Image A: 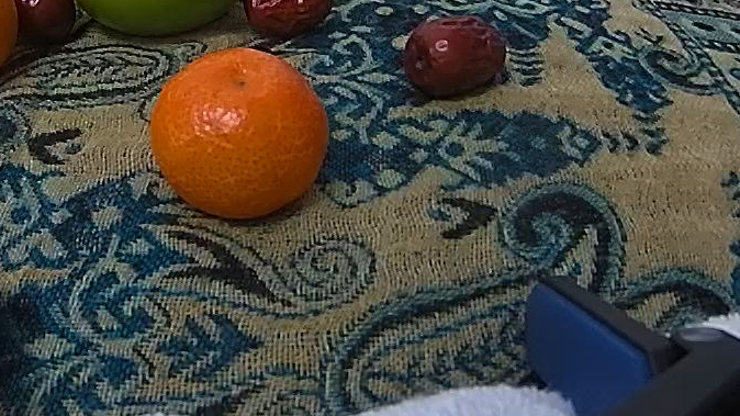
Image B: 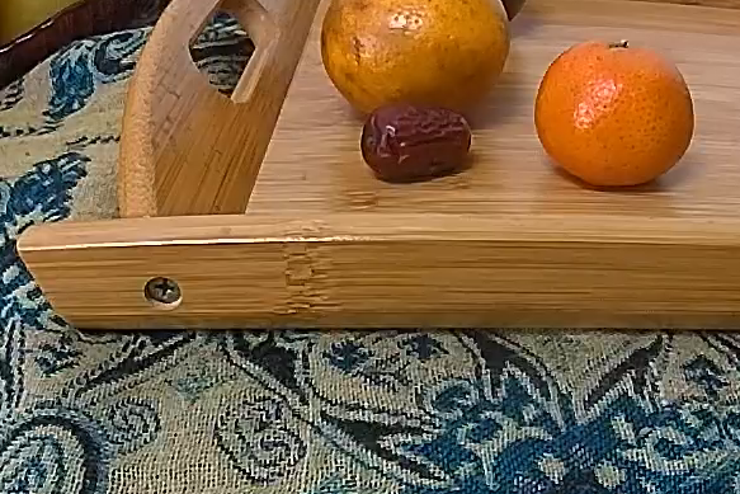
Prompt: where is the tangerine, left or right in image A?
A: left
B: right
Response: A

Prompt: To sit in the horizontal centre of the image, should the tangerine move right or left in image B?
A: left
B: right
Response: A

